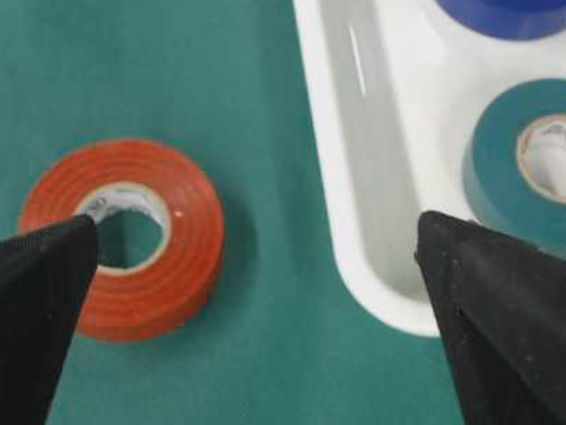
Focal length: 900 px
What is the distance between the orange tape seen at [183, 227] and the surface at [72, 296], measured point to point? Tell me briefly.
I get 17.7cm.
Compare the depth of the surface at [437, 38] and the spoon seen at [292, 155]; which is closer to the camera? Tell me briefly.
I can't spot any spoon.
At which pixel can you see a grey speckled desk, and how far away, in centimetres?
I'd need a view that shows the grey speckled desk, and this one doesn't.
